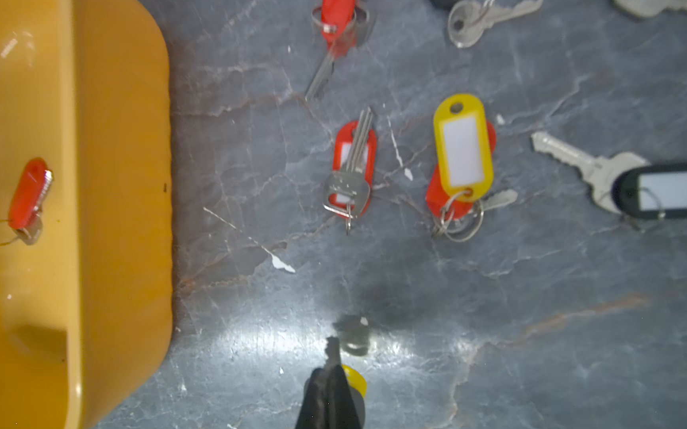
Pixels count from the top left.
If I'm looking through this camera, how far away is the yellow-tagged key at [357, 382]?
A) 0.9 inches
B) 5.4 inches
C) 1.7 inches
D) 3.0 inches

B

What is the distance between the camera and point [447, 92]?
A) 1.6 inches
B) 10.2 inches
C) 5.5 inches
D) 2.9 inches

C

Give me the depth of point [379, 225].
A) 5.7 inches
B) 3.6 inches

A

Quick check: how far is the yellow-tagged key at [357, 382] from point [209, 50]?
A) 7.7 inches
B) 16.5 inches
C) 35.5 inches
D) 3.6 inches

A

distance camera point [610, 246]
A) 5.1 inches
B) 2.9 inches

A

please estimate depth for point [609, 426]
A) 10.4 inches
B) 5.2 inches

B

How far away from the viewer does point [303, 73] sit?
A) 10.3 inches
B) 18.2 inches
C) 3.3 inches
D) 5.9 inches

D

